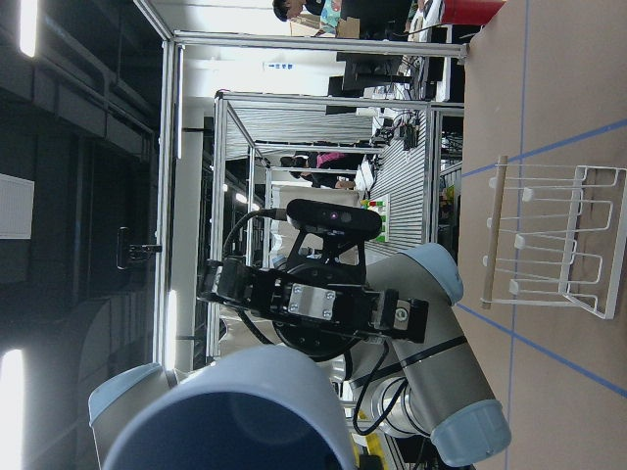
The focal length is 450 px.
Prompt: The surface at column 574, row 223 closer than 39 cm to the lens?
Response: no

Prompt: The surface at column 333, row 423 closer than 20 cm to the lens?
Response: yes

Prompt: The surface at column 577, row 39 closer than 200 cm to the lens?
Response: yes

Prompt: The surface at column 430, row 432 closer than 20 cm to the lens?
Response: no

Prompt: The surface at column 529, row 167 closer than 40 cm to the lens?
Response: no

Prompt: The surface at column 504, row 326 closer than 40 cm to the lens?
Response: no

